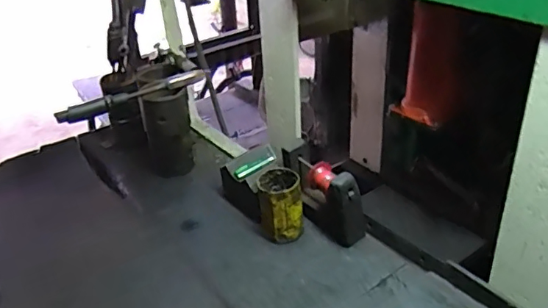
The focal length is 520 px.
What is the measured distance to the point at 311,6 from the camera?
4.283 feet

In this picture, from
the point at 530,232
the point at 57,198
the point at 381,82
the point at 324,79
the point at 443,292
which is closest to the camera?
the point at 443,292

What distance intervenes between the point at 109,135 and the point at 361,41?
702 millimetres

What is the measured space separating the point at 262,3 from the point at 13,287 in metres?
0.773

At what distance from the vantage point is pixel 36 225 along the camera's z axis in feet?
3.531

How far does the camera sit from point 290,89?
49.87 inches

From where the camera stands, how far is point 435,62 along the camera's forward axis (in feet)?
3.141

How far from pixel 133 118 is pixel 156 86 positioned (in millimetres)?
292

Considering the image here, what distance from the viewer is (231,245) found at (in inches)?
37.11

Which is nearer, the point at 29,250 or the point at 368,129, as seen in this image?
the point at 29,250

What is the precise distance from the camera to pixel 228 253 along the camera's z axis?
36.48 inches

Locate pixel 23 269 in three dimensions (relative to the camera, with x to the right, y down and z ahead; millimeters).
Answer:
(-467, 216, 971)

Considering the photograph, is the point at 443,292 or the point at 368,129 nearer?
the point at 443,292

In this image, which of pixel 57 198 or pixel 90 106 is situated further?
pixel 57 198

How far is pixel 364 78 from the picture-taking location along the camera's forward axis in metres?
1.456

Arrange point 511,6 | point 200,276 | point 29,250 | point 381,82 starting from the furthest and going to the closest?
1. point 381,82
2. point 29,250
3. point 200,276
4. point 511,6

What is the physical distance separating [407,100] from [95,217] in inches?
27.13

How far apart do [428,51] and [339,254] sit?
41.1cm

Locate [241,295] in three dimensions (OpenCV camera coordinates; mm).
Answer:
(-53, 233, 852)

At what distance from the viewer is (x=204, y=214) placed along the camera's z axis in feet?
3.320

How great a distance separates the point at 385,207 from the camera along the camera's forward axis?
124.8 cm

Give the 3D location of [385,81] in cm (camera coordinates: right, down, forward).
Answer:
(30.9, -20.1, 142.7)

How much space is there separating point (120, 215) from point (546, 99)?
31.98 inches
